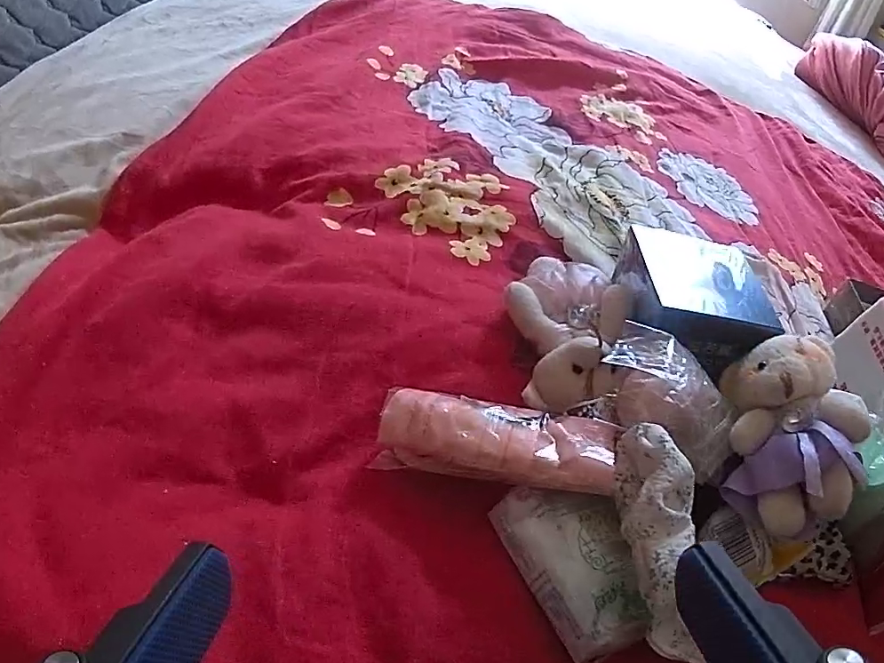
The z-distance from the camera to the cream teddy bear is 199 millimetres.
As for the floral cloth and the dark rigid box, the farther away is the dark rigid box.
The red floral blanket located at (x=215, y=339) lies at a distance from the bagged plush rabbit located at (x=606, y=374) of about 178 millimetres.
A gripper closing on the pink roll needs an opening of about 31 millimetres.
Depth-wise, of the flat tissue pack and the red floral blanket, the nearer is the flat tissue pack.
